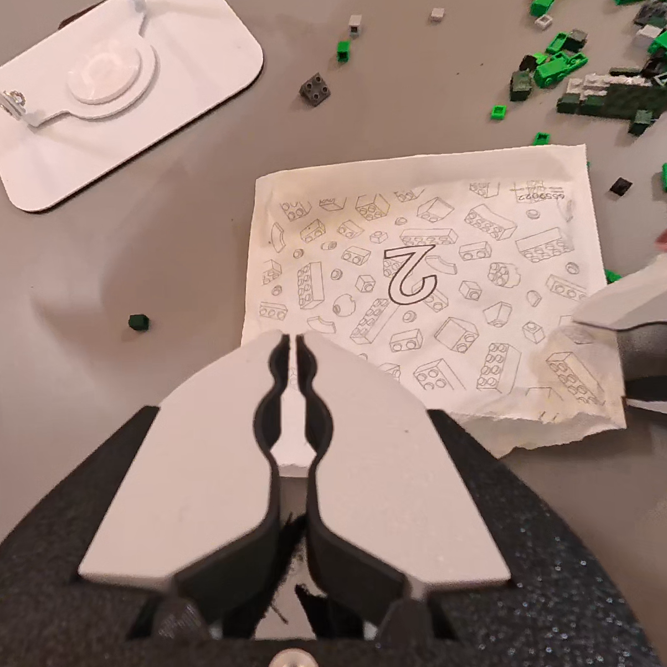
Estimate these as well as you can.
Q: How far is point [63, 546] from me, looking through this camera? In centimeters, please.
A: approx. 6.1 cm
Q: Tell me the distance from the viewpoint to point [219, 432]. In centimeters, please.
A: approx. 8.6 cm
Q: Checking: how far is point [216, 201] from my camera right now? In centimeters, please.
A: approx. 31.7 cm
Q: Which of point [654, 450] and point [93, 168] is at the front, depth-wise?
A: point [654, 450]
Q: Point [514, 31] is how far from the camera? In centimeters, please.
A: approx. 34.0 cm
